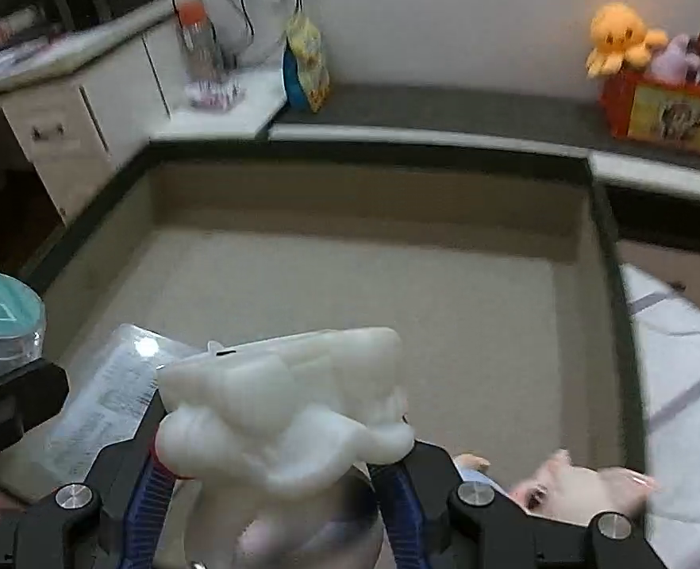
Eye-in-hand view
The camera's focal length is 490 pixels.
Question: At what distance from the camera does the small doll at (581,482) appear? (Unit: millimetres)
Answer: 115

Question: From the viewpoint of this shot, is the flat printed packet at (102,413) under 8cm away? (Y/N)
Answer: N

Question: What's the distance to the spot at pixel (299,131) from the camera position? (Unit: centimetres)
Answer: 106.6

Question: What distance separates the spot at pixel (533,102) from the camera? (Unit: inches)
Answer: 42.9

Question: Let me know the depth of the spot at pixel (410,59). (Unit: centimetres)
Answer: 116.6

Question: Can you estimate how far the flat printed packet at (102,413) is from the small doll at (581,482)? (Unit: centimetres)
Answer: 17.0

